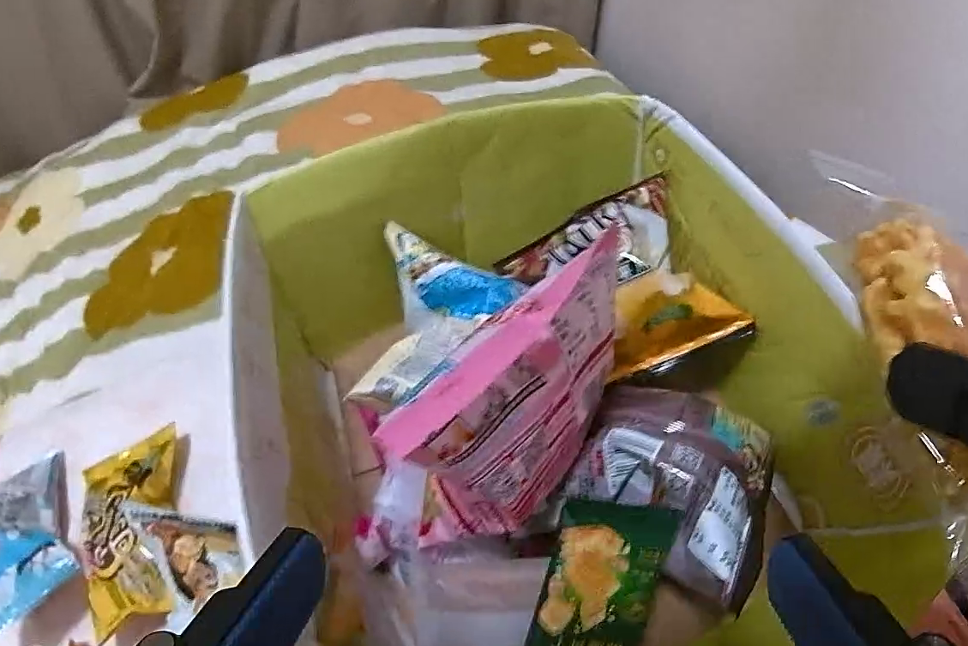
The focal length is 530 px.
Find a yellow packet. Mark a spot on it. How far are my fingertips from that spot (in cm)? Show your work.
Where the fingertips would meet: pixel (548, 525), depth ≈ 13.1 cm
Yellow packet: pixel (669, 315), depth ≈ 26.3 cm
Ahead = object depth − fingertip depth = 26.3 − 13.1 = 13.2 cm
Right of the fingertips ≈ 6.1 cm
Down from the fingertips ≈ -7.2 cm
Total distance = √(ahead² + right² + down²) = √(13.2² + 6.1² + (-7.2)²) = 16.2 cm
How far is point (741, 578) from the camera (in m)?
0.214
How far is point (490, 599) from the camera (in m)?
0.204
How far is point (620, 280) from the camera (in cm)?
26.6
